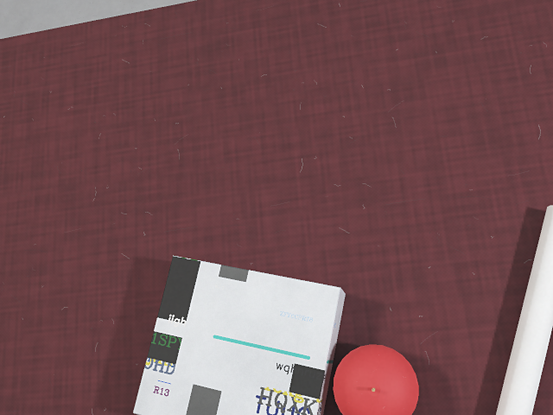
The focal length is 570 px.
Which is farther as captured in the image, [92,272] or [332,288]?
[92,272]

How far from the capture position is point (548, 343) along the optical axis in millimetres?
446

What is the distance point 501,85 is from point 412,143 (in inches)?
3.87

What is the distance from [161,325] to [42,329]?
0.152 m

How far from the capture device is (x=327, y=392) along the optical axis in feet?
1.603

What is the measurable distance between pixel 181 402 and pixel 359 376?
0.149m

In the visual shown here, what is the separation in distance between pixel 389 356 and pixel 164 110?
33.7 centimetres

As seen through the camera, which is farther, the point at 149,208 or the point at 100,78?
the point at 100,78

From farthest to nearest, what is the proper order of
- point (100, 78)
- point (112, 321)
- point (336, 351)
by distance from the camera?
point (100, 78) → point (112, 321) → point (336, 351)

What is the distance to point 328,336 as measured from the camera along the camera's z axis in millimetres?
454

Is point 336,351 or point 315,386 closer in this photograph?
point 315,386

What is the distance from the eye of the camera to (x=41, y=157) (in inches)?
24.02

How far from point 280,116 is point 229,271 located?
0.173 meters

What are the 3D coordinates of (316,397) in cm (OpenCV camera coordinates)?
(3.2, 14.9, 44.4)

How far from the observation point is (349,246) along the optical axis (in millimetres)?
517

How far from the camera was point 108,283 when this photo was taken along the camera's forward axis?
1.826ft

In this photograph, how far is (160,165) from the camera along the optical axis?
0.579 metres

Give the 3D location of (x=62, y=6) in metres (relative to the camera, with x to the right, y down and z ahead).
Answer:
(-0.697, -0.655, 1.845)

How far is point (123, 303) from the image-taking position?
54.8 centimetres

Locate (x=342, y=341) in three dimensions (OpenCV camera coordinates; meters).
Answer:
(0.058, 0.118, 0.497)

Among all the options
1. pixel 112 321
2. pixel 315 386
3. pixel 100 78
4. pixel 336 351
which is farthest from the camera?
pixel 100 78

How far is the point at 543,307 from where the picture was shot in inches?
17.63

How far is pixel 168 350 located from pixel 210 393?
0.169 ft
